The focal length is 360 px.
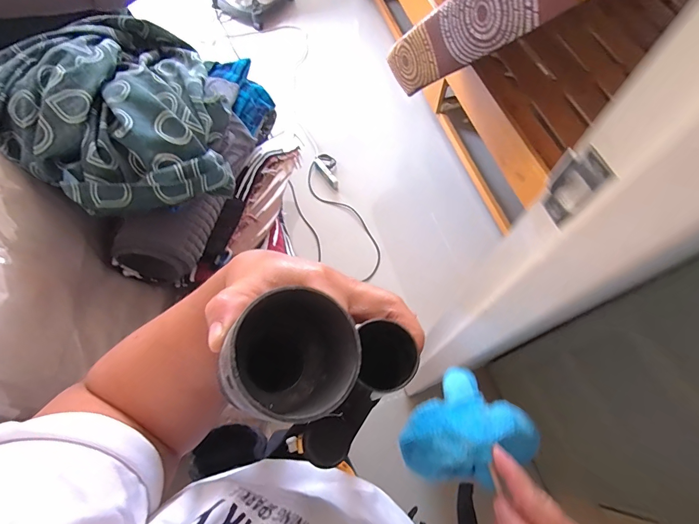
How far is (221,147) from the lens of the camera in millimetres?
717

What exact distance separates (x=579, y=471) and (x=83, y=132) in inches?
46.02

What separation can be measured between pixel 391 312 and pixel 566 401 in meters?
0.84

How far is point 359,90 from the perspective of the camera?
176.7 cm

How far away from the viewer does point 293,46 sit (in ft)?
5.62

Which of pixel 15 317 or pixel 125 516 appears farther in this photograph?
pixel 15 317

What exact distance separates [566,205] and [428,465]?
22.1 cm

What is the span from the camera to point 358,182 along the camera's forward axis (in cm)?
181.0

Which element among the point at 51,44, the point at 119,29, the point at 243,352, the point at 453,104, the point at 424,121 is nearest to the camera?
the point at 243,352

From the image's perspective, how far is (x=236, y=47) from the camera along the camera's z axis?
1803 mm

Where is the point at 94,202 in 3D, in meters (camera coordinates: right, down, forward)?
(-0.367, -0.085, 0.525)

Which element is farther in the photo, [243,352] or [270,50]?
[270,50]

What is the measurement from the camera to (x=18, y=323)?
512 mm

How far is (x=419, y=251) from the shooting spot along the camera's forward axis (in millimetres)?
1562

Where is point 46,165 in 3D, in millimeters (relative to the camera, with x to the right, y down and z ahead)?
(-467, -149, 560)

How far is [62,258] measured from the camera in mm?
640

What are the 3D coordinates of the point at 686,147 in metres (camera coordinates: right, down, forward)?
(0.168, -0.057, 0.181)

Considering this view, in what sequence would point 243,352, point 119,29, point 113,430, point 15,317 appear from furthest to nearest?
point 119,29
point 15,317
point 113,430
point 243,352

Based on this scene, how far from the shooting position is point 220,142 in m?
0.71

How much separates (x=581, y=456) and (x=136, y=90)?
1137mm

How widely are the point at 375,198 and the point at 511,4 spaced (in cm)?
109.0

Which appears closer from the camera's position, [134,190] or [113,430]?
[113,430]

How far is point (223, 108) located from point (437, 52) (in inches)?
22.88
